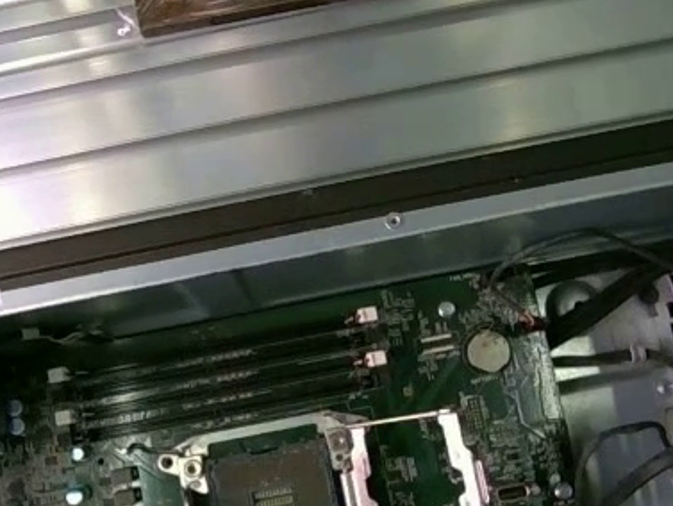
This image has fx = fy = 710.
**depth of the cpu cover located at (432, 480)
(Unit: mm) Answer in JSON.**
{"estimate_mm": 329}

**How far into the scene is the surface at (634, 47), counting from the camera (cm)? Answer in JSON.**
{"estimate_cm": 39.7}

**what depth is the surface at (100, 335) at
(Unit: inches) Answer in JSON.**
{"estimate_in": 13.1}

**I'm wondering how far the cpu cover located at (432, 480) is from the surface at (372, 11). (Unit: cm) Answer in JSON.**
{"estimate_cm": 25.1}

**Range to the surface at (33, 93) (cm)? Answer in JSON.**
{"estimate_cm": 38.4}

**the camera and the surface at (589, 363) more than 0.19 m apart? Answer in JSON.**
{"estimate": true}

